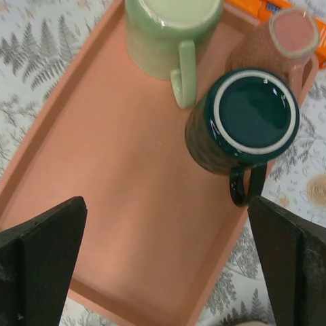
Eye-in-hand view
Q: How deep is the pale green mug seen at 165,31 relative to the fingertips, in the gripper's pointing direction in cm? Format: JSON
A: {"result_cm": 15.3}
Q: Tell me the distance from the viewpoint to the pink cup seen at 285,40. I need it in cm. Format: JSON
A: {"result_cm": 24.5}
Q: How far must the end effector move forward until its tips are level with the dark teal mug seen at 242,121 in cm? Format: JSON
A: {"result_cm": 9.8}
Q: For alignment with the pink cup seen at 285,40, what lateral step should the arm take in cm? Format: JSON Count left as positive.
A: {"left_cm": -9.9}
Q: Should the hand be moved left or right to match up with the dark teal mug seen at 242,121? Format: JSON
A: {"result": "right"}
